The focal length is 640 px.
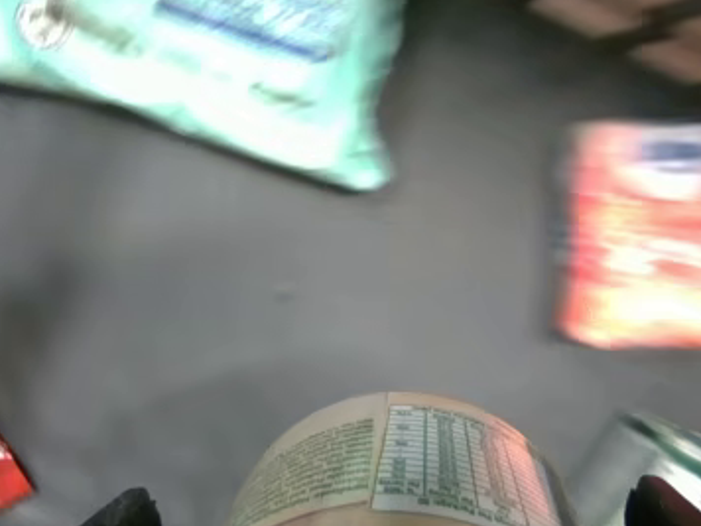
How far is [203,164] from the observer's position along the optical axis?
21.4 centimetres

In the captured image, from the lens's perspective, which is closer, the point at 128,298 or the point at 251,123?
the point at 251,123

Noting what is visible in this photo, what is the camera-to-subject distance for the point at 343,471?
0.262 ft

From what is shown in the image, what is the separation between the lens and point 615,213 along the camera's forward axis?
19.9cm

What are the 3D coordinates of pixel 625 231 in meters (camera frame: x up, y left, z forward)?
(0.010, -0.088, 0.199)

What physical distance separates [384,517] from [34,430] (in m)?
0.192

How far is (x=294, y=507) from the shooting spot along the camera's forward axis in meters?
0.075

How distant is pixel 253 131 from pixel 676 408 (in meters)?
0.185

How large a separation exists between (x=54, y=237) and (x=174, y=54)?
7.4cm

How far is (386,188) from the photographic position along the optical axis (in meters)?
0.218

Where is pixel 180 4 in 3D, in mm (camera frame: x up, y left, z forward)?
(71, 47, 184)

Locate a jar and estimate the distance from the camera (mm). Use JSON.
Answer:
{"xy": [390, 513], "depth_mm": 70}

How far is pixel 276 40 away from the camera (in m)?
0.184

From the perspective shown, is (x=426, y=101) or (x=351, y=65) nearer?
(x=351, y=65)

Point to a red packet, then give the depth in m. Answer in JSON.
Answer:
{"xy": [664, 233], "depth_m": 0.198}

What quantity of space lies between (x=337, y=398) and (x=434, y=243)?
0.213 ft

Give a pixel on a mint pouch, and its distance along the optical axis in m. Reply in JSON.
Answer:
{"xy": [186, 40], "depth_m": 0.185}

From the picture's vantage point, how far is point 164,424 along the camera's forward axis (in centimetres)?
22.5

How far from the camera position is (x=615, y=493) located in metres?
0.230
